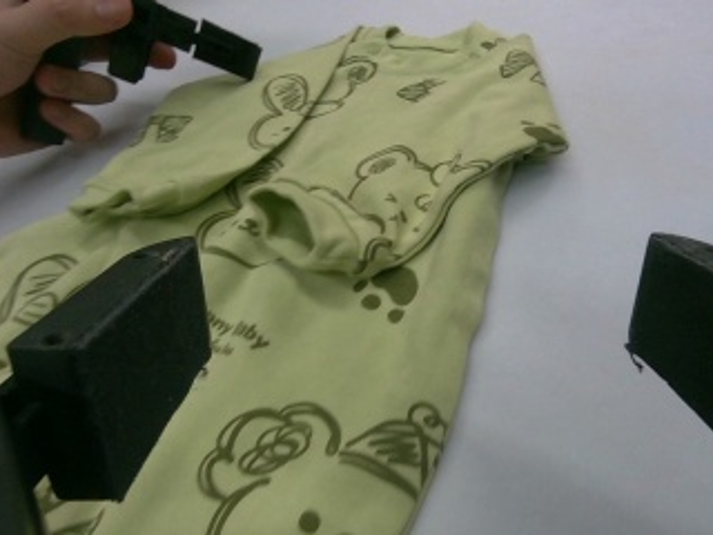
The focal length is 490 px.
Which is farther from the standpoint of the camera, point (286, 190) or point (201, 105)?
point (201, 105)

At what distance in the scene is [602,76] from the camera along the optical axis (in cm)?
27.0

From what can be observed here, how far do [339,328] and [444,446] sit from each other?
0.06 meters

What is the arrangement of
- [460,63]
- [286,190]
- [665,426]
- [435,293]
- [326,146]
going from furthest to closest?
[460,63], [326,146], [286,190], [435,293], [665,426]

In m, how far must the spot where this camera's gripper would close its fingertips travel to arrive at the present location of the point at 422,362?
0.06

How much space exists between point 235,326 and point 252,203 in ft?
0.18

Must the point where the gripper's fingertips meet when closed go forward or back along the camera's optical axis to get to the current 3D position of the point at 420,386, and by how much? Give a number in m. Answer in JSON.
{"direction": "forward", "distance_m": 0.043}

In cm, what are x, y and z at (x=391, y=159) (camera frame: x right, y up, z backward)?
(1.8, 5.6, -25.0)

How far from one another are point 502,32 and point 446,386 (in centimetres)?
29.0

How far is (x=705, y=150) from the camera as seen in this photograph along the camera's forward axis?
210mm

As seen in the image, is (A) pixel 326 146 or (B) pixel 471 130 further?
(A) pixel 326 146

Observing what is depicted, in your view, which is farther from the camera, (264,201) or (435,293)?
(264,201)

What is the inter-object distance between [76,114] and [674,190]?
0.35 metres

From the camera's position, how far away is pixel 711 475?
12.2cm

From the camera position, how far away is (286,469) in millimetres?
150

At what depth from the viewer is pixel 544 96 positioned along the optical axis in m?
0.25

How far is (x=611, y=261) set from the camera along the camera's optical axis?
180 millimetres

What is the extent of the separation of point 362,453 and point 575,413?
0.07 m

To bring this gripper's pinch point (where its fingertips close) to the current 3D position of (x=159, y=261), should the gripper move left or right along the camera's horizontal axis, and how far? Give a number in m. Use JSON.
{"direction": "left", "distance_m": 0.050}

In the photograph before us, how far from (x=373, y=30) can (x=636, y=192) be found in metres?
0.24

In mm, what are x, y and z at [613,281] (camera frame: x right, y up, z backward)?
(95, -5, -173)

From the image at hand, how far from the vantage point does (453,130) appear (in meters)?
0.25

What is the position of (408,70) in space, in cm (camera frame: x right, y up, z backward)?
(3.5, 12.9, -31.5)

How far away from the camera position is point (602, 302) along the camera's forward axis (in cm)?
16.8

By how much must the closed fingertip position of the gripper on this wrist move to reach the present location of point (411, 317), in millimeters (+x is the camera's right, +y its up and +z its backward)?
(5, -12, -66)

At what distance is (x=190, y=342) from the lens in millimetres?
92

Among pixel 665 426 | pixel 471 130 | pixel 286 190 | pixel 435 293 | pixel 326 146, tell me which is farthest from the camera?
pixel 326 146
